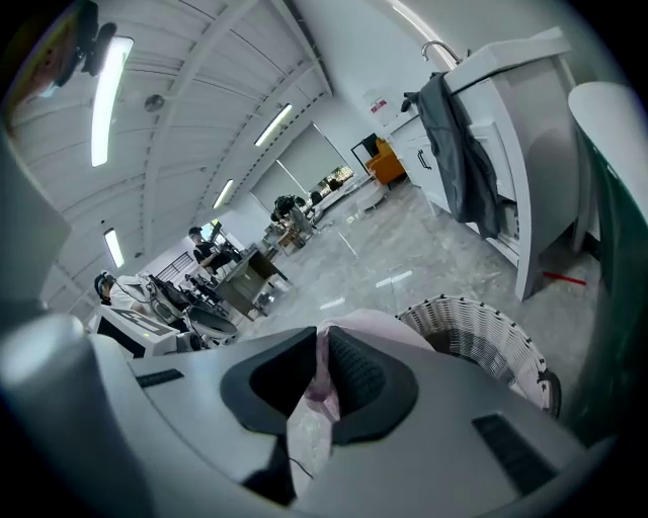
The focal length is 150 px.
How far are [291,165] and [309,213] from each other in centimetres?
167.0

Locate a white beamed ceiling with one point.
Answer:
(203, 110)

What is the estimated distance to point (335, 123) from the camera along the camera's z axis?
3451 millimetres

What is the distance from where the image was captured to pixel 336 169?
4.356 metres

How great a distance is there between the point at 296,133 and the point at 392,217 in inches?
164.71

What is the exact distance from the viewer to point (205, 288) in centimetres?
356.4

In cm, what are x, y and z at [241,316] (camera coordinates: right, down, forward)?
(-160.4, 119.2, 265.6)

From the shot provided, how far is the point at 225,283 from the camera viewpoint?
1743mm

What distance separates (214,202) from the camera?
411.0 centimetres

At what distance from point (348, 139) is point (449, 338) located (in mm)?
4772

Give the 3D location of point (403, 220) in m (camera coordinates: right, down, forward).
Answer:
(0.792, -0.349, 1.409)

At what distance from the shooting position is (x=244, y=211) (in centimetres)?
501.0

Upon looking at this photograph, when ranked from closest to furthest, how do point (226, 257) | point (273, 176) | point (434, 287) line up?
point (434, 287), point (226, 257), point (273, 176)

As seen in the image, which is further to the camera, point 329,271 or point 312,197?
point 312,197

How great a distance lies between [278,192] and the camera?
4.732 meters

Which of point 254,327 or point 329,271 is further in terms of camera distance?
point 254,327

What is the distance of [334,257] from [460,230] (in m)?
1.359

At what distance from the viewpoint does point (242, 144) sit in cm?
282.3
